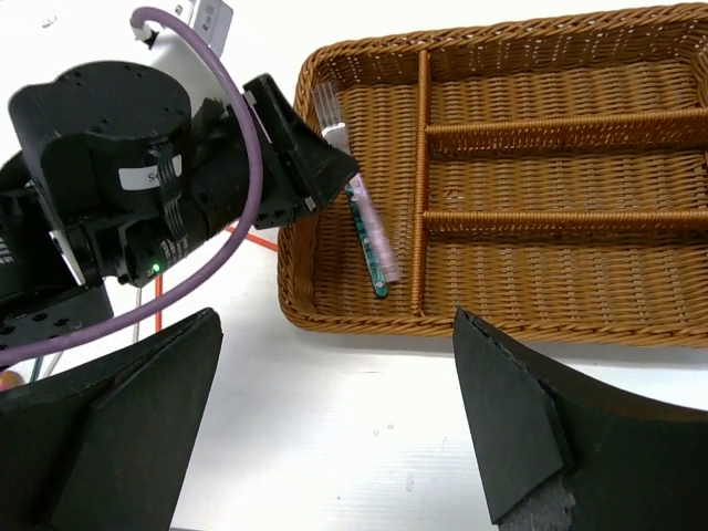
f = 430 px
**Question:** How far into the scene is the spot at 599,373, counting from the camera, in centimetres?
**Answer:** 38 cm, roughly.

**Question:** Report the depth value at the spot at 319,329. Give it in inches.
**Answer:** 15 in.

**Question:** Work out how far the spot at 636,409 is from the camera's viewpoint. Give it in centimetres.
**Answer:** Estimated at 7 cm.

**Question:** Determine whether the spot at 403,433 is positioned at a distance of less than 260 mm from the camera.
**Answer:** No

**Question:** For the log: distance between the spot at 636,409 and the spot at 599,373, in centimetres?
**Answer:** roughly 36 cm

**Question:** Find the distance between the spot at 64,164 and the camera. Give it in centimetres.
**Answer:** Estimated at 18 cm.

